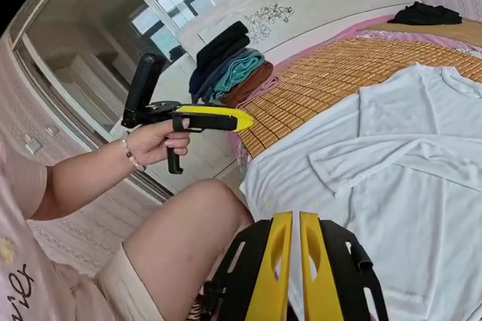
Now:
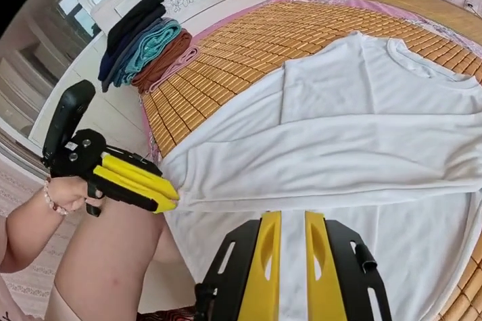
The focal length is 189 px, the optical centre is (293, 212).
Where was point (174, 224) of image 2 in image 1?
[257, 212]
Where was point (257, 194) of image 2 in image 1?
[339, 188]
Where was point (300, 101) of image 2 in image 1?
[374, 118]
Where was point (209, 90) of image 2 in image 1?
[293, 110]
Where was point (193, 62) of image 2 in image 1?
[275, 88]
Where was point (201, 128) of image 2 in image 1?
[288, 137]
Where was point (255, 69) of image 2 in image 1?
[333, 95]
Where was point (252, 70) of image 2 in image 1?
[330, 95]
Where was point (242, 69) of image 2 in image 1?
[321, 94]
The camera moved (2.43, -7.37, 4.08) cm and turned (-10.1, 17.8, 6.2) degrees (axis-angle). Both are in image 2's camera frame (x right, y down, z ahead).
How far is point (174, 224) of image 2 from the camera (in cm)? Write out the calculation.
Same point in image 1: (257, 212)
Lens distortion: too large to triangulate
Estimated depth ≈ 30.1 cm
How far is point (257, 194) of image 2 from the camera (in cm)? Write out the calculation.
Same point in image 1: (339, 188)
Lens distortion: small
Corrected for the turn = (339, 188) rotated by (10.1, -17.8, -6.2) degrees = (275, 152)
Parallax in y = 152 - 194 = -42 px
Pixels from centre = 152 - 212 = -60 px
Depth = (focal length × move down - pixels from centre × move ahead) / parallax = (189 × (-7.37) - (-60) × 4.08) / (-42) = (-1392.93 - (-244.8)) / (-42) = -1148.13 / (-42) = 27.3 cm
